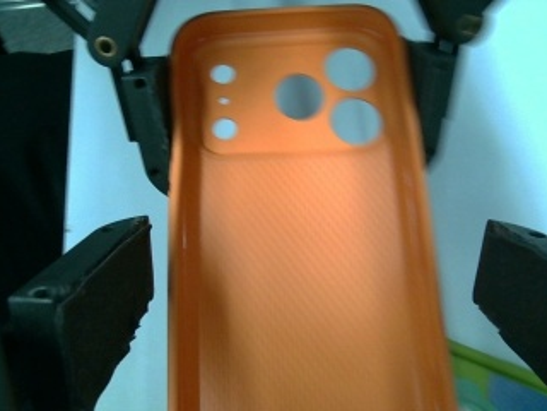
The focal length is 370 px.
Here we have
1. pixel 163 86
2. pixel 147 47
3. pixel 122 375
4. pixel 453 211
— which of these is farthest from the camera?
pixel 147 47

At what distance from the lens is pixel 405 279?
4.45 inches

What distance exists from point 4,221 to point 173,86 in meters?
0.218

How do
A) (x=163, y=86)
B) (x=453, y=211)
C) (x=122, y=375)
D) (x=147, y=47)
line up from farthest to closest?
(x=147, y=47) → (x=453, y=211) → (x=122, y=375) → (x=163, y=86)

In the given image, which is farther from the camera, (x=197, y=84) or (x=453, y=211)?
(x=453, y=211)

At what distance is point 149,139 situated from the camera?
12.0 cm

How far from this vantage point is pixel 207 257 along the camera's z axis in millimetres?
122

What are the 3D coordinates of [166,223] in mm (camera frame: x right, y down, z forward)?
(-54, 9, 189)

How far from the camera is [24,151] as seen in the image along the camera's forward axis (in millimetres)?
271

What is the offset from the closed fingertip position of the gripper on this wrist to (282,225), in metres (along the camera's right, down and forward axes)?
(-0.007, 0.000, 0.012)

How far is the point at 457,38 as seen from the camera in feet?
0.345

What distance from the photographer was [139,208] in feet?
0.628

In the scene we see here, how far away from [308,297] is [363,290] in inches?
0.69

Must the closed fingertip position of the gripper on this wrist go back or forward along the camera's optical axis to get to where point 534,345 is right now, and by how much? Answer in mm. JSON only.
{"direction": "back", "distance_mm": 39}

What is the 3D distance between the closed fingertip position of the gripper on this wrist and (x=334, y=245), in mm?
15

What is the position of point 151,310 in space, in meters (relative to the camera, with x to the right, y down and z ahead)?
(-0.058, 0.050, 0.176)

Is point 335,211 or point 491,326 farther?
point 491,326

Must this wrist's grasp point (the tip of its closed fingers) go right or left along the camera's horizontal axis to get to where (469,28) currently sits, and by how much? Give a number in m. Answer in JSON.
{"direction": "right", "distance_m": 0.046}

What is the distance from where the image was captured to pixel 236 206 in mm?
126

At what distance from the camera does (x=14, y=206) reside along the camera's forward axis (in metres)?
0.261

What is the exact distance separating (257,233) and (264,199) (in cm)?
1.2

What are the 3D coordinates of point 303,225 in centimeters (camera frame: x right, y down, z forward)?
(1.0, 0.7, 12.5)

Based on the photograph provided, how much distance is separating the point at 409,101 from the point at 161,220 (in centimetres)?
13.2

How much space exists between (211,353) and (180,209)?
1.81 inches

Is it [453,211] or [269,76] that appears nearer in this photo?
[269,76]

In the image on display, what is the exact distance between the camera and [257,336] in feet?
0.384

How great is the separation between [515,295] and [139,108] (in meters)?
0.106
